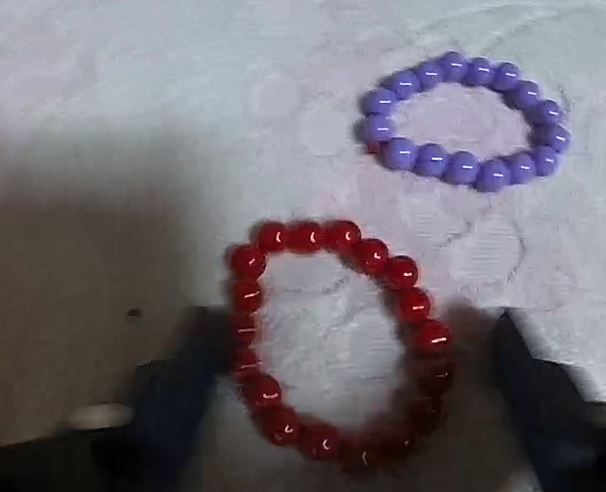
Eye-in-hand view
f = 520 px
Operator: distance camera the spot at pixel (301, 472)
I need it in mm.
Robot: 109 mm
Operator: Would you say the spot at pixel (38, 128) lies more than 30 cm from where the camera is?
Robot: No
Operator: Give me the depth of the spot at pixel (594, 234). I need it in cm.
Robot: 13.5 cm
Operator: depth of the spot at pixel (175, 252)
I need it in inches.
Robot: 5.2 in
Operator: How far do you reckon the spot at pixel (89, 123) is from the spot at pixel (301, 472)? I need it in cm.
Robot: 11.8 cm
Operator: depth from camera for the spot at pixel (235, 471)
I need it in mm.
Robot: 109 mm
